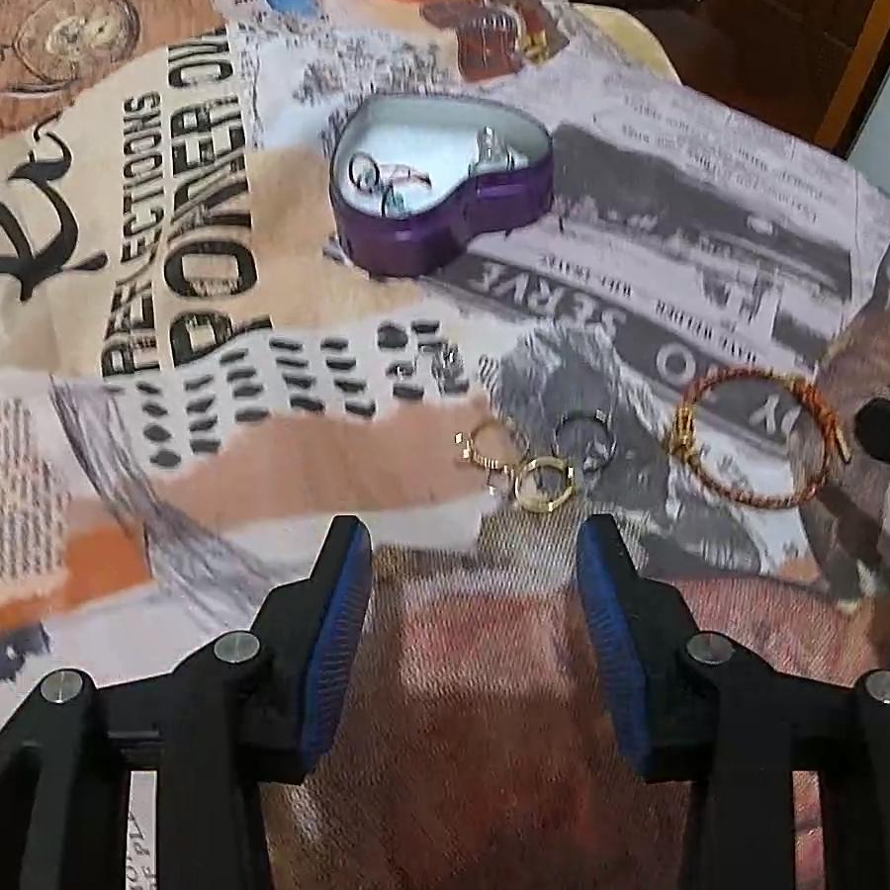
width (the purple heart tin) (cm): 9.8
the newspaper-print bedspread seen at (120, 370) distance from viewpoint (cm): 20.0
